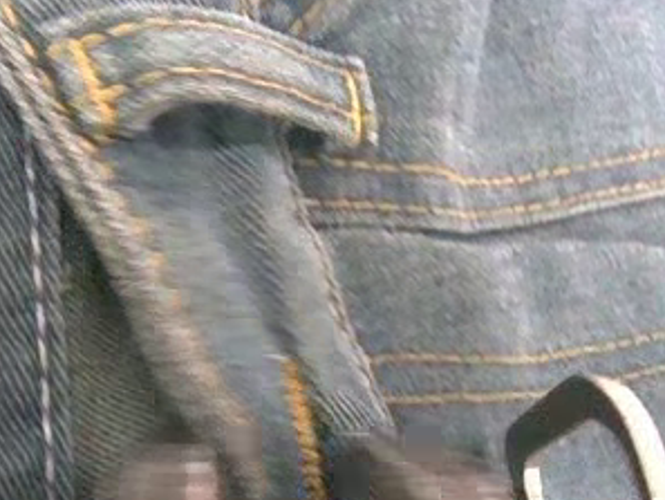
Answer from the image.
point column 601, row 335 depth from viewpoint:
141 mm
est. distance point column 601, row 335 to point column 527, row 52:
48 mm
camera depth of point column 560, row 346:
137 mm
